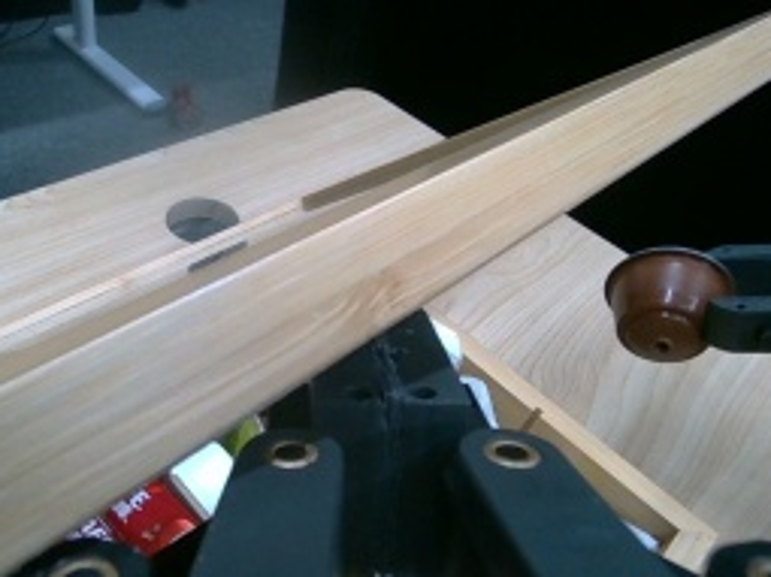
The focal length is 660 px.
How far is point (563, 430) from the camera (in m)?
0.273
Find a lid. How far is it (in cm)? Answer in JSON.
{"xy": [261, 357], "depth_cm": 7.3}
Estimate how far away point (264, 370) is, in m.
0.074
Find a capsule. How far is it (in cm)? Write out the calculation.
Position in the image: (660, 300)
Endpoints: (669, 249), (669, 361)
Apparent size = 361 − 249 = 112 px
True size ≈ 4.9 cm
Distance = focal length × true size / apparent size = 660 × 4.9 / 112 = 28.9 cm
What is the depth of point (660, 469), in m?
0.361
